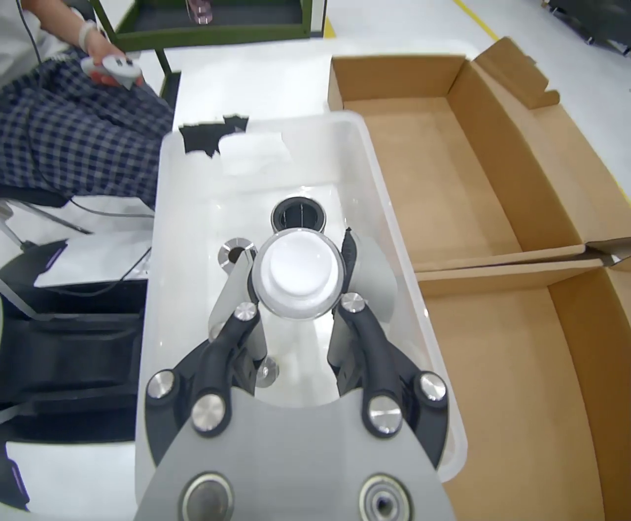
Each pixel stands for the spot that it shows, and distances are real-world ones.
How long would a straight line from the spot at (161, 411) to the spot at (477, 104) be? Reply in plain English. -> A string stretched from the spot at (161, 411) to the spot at (477, 104) would measure 467 millimetres.
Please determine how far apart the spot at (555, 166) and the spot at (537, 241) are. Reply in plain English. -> The direct distance between the spot at (555, 166) and the spot at (537, 241) works out to 114 millimetres.
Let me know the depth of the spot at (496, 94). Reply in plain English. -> Looking through the camera, the spot at (496, 94) is about 295 millimetres away.
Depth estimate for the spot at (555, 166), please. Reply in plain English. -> The picture puts the spot at (555, 166) at a depth of 276 millimetres.
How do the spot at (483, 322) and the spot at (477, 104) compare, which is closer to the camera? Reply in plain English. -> Between the spot at (483, 322) and the spot at (477, 104), the lens is nearest to the spot at (483, 322).
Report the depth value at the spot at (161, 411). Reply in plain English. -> The depth of the spot at (161, 411) is 63 millimetres.
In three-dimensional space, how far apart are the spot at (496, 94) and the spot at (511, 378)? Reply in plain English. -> The straight-line distance between the spot at (496, 94) and the spot at (511, 378) is 355 millimetres.
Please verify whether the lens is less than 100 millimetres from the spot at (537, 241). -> no
